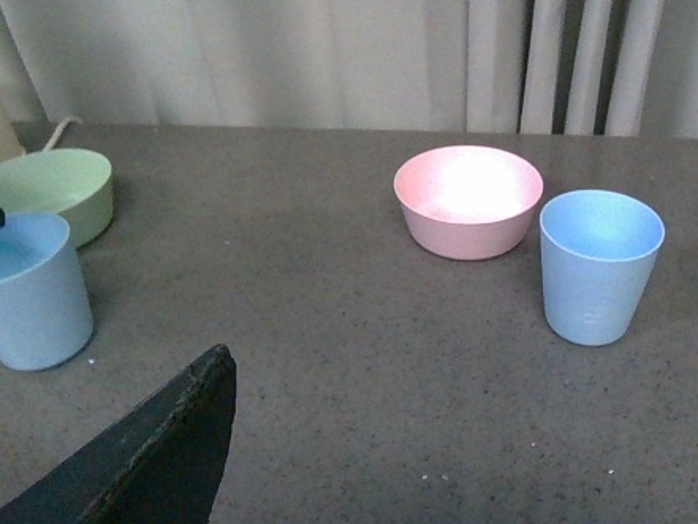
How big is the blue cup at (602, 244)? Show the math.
Physical size ≈ 10.2 cm
Edge pixels: (602, 190), (602, 344)
Apparent size = 344 - 190 = 154 px
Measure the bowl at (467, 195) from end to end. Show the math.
Physical size ≈ 11.1 cm
Edge pixels: (401, 202), (537, 202)
Apparent size = 537 - 401 = 136 px
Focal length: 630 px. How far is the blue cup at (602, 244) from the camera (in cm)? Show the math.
Distance = focal length × physical size / apparent size = 630 × 10.2 / 154 = 41.7 cm
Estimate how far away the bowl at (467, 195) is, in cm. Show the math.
Distance = focal length × physical size / apparent size = 630 × 11.1 / 136 = 51.4 cm
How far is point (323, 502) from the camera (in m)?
0.325
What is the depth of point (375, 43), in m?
0.652
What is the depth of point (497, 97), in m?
0.663
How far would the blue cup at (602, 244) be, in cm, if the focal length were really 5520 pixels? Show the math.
Distance = focal length × physical size / apparent size = 5520 × 10.2 / 154 = 365.6 cm
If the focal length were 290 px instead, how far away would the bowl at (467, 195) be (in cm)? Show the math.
Distance = focal length × physical size / apparent size = 290 × 11.1 / 136 = 23.7 cm
